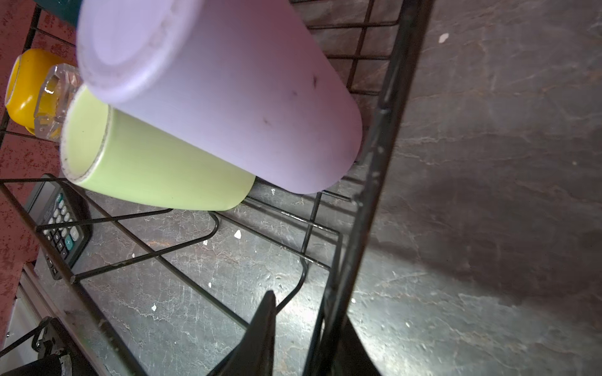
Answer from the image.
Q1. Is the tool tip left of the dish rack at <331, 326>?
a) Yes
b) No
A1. a

